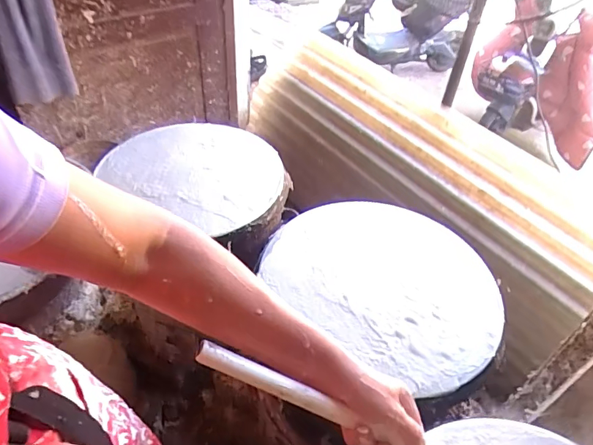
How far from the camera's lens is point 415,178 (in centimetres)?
170.3

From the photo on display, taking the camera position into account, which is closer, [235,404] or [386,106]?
[235,404]

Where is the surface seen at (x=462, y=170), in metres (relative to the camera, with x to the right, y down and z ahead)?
(0.589, -0.188, 1.603)

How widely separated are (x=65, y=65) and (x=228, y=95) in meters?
0.895

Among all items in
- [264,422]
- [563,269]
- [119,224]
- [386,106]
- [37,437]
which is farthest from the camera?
[386,106]

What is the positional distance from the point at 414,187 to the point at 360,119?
53.8 cm

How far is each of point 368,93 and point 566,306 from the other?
1.275 meters

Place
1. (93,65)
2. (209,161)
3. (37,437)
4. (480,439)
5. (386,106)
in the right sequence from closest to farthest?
(37,437) → (480,439) → (209,161) → (93,65) → (386,106)

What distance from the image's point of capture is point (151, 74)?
1.880m

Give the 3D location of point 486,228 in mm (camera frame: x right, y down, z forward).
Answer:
(622, 16, 1487)

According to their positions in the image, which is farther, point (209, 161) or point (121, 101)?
point (121, 101)

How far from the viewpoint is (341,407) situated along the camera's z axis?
424 millimetres

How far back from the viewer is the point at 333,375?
42.1 centimetres

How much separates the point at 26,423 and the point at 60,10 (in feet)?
5.092

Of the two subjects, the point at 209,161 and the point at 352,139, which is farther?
the point at 352,139

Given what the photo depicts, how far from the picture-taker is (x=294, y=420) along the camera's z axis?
0.747 m

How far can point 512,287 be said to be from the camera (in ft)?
4.509

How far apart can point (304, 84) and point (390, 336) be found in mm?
2145

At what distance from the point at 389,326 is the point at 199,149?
0.619m

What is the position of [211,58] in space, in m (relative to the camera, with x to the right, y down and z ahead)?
(-0.431, -0.830, 2.192)

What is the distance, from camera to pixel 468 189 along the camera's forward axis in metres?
1.551

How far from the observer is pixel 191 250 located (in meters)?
0.379

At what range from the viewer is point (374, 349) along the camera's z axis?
63.8 cm
